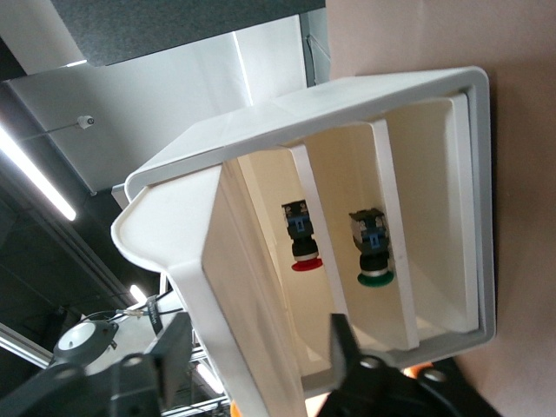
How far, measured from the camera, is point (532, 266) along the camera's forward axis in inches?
10.79

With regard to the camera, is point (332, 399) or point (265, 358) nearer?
point (332, 399)

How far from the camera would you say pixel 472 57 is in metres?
0.28

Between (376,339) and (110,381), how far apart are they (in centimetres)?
33.2

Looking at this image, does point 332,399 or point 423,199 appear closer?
point 332,399

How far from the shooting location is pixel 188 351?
0.15m

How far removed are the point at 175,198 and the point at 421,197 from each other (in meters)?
0.26

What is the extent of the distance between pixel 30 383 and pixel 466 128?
1.006 feet

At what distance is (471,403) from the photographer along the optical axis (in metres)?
0.09

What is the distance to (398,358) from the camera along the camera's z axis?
0.36 m

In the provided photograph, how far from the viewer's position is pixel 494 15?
245mm

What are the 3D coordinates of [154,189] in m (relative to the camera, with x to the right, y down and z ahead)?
(-0.094, -0.017, 0.249)

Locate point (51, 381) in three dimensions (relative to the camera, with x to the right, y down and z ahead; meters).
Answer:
(-0.068, 0.050, 0.099)

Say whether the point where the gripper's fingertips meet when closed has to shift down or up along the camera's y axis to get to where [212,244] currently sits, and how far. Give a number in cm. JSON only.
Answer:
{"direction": "up", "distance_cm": 4.8}

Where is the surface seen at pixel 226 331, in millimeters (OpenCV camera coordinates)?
(-22, 49, 139)

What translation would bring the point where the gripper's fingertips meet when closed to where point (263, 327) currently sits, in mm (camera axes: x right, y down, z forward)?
(-1, 13, 55)

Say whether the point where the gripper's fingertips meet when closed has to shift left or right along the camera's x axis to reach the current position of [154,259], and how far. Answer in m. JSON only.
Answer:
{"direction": "left", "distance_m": 0.040}

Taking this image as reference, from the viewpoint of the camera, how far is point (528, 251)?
0.27 metres

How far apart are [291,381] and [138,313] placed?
0.40 metres

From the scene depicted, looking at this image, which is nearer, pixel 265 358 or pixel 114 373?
pixel 114 373

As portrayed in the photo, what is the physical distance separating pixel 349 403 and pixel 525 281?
0.915 ft

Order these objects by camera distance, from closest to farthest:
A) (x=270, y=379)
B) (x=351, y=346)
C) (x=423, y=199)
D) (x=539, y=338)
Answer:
(x=351, y=346) → (x=270, y=379) → (x=539, y=338) → (x=423, y=199)

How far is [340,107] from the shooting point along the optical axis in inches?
10.06

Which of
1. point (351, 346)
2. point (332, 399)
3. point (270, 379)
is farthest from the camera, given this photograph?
point (270, 379)

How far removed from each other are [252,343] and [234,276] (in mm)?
35

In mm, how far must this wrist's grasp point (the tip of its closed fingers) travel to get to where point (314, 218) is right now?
142

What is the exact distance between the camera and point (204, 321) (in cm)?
13.6
